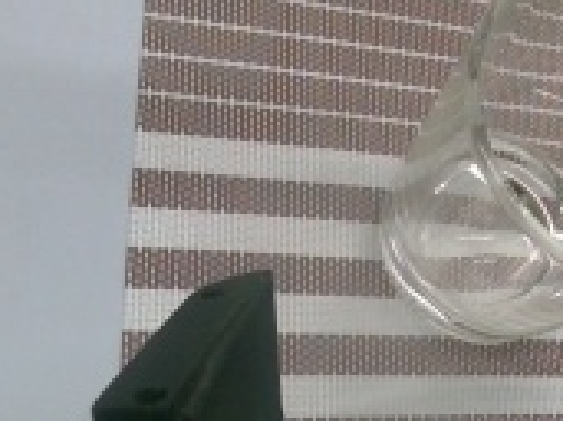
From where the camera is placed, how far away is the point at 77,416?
18.3 centimetres

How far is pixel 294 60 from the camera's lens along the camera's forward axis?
0.748 ft

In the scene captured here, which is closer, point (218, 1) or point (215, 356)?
point (215, 356)

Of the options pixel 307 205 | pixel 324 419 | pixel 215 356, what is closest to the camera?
pixel 215 356

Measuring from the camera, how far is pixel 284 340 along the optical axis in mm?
196

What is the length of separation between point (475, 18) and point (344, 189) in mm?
83

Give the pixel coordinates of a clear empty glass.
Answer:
(548, 192)

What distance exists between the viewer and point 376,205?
0.216 meters

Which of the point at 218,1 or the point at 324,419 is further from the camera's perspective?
the point at 218,1

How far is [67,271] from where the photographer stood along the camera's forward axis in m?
0.195

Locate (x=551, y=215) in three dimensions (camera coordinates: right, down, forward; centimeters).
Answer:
(8.7, 0.1, 22.1)

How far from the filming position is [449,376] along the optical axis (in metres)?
0.198

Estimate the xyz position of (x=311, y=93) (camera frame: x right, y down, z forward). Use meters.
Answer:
(0.010, -0.035, 0.225)

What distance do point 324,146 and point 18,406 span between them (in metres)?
0.107

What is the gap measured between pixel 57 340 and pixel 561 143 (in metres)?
0.162

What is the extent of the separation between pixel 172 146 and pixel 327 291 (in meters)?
0.059

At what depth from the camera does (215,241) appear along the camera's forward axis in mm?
204

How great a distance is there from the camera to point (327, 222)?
0.210 metres
